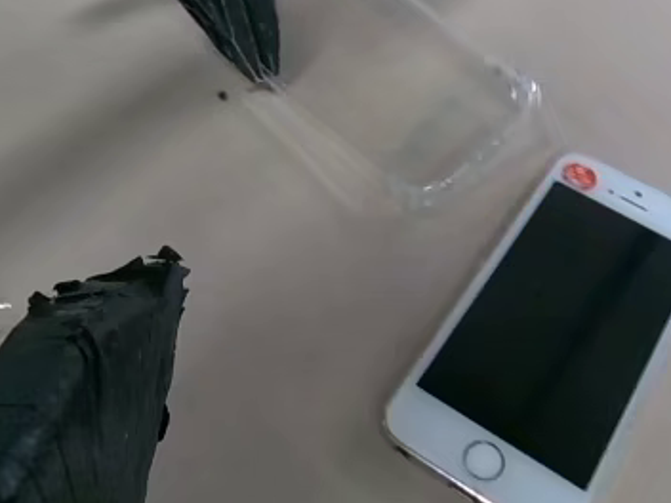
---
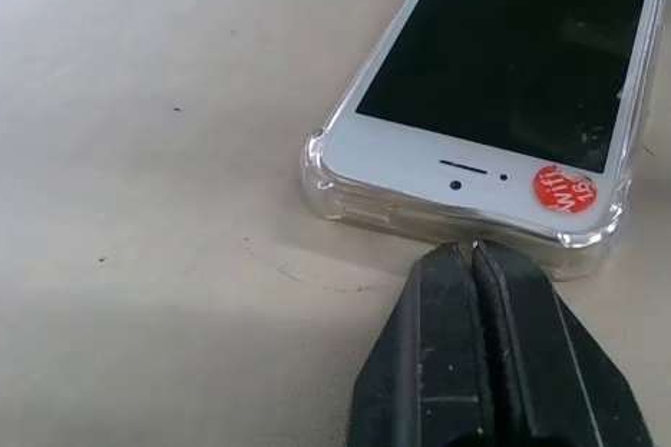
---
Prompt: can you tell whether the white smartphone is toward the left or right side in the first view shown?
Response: right

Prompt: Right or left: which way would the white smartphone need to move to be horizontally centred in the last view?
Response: left

